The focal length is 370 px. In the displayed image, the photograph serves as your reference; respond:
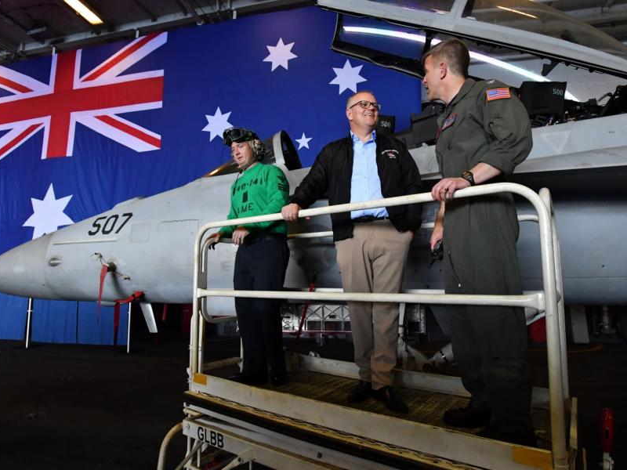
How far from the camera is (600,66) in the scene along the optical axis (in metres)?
2.68

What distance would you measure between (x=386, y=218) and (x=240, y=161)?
119 centimetres

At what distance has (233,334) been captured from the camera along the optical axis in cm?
894

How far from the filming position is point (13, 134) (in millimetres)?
9125

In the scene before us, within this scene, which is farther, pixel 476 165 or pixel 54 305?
pixel 54 305

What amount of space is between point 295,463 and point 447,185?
1.29 meters

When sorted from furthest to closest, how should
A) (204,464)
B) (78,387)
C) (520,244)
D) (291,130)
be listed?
(291,130) → (78,387) → (520,244) → (204,464)

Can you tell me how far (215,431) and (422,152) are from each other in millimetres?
2413

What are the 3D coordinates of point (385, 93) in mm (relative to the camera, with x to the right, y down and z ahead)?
(1299, -2532, 6712)

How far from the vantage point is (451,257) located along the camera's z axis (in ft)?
5.23

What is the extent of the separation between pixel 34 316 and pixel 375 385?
860 cm

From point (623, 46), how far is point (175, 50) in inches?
314

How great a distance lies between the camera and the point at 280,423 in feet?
5.41

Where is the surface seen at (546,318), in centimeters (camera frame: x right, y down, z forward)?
(73, 26, 118)

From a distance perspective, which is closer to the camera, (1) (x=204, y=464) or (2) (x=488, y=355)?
(2) (x=488, y=355)

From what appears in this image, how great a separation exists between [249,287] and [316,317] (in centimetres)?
488

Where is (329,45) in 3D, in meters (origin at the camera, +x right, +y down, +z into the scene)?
(0.31, -3.65, 7.20)

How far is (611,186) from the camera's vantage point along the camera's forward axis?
2.50 meters

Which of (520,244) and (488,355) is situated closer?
(488,355)

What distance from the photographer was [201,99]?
7802 mm

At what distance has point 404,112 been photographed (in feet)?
21.6

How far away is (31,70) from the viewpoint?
9.36 metres

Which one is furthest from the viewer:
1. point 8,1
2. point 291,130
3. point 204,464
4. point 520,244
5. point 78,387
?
point 8,1
